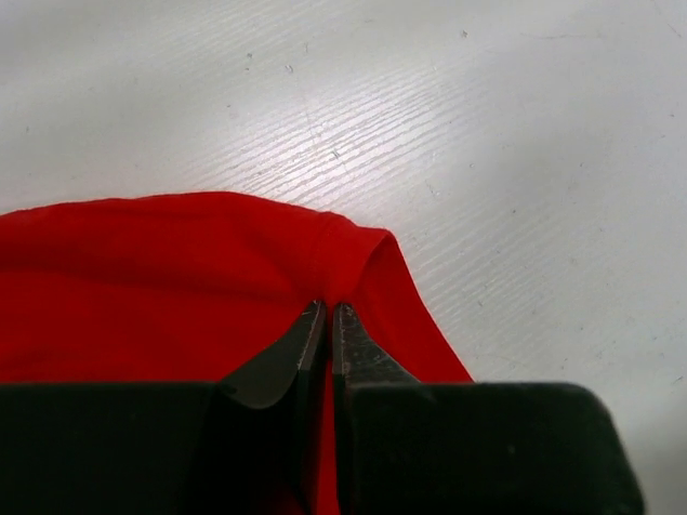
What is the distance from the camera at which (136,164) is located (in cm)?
18.2

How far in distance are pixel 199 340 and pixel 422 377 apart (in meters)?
0.092

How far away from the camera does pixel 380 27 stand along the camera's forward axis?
19.8 centimetres

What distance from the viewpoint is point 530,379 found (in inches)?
7.47

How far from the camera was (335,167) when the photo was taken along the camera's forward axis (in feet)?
0.624

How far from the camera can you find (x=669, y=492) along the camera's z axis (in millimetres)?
191

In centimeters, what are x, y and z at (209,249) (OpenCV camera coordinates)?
(-5.3, -0.3, 16.8)

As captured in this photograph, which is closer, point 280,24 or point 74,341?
point 74,341

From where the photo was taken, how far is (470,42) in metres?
0.202

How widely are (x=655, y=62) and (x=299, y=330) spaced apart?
0.227 m

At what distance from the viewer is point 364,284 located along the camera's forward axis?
0.176 meters

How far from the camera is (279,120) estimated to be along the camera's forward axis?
0.622 feet

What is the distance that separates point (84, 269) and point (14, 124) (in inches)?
2.88

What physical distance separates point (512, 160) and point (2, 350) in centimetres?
22.7

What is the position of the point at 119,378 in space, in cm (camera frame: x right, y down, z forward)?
(-8.7, 4.7, 16.4)

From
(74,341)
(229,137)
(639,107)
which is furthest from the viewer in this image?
(639,107)

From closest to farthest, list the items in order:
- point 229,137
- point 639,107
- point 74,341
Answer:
point 74,341 < point 229,137 < point 639,107

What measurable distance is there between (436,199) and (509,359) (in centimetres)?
8.0

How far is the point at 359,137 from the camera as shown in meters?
0.192

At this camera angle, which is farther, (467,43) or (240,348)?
(467,43)

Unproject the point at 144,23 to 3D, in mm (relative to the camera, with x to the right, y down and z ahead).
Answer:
(-88, -104, 188)

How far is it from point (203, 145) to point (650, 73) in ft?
0.723
